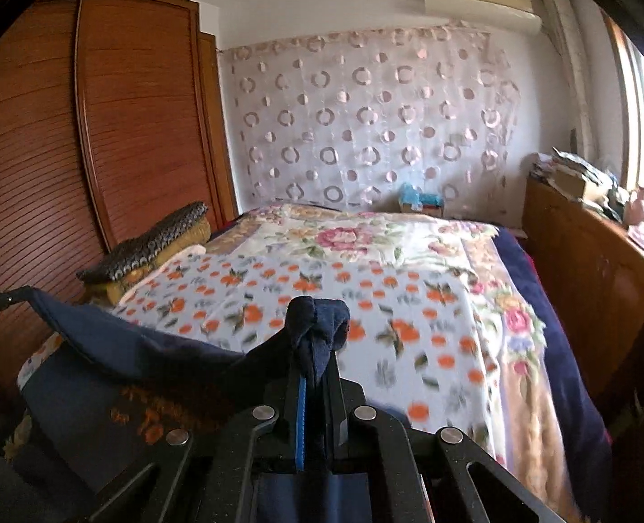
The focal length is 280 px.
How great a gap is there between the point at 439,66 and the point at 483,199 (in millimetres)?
1047

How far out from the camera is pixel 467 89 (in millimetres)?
1576

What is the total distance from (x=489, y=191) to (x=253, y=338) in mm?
2135

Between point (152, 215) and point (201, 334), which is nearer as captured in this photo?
point (201, 334)

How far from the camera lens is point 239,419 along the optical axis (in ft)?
0.21

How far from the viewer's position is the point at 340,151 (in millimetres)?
2056

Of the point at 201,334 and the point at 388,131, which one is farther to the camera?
the point at 388,131

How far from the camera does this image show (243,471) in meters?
0.05

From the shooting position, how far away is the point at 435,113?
5.710 ft

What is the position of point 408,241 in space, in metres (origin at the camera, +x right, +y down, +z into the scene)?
(0.352, -0.085, 1.121)

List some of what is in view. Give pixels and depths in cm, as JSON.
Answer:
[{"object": "orange-print blanket", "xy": [360, 305], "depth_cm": 30.3}, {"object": "wooden wardrobe", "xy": [88, 151], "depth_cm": 69.3}, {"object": "floral quilt", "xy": [360, 237], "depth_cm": 117.1}, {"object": "circle-patterned curtain", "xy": [368, 124], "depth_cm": 191.7}]

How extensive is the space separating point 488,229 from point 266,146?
1764mm

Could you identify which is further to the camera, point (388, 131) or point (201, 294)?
point (388, 131)

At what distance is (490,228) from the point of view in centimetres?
126.1

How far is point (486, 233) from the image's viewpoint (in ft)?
3.88

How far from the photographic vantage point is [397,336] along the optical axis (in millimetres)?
254

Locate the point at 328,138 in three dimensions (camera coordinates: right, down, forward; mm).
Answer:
(55, -945, 2034)

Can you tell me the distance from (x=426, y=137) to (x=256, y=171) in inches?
54.79
